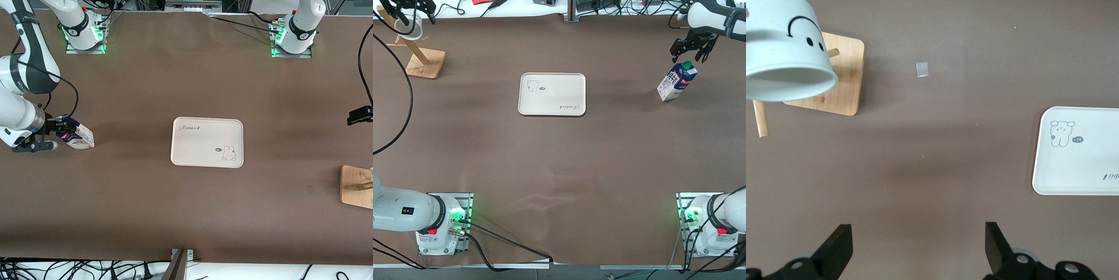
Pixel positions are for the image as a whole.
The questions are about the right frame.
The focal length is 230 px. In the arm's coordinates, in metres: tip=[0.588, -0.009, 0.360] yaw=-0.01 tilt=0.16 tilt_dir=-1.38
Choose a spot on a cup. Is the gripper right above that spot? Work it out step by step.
Cup: pixel (781, 52)
Spot straight below the gripper: (924, 130)
Error right in the picture ≈ -0.123 m
Error up in the picture ≈ 0.132 m
Picture right, in the arm's axes = (cos(yaw), sin(yaw)) = (cos(-0.01), sin(-0.01)) = (1.000, -0.010)
Picture up, in the arm's axes = (-sin(yaw), cos(yaw)) = (0.010, 1.000)
Move = error right × picture right + error up × picture up = -0.123 × (1.000, -0.010) + 0.132 × (0.010, 1.000) = (-0.122, 0.133) m
New position = tip + move = (0.588, -0.009) + (-0.122, 0.133) = (0.466, 0.124) m
Distance to move = √((-0.122)² + 0.133²) = 0.180 m
Lined up (within 0.02 m)? 0.180 ≥ 0.02, so no
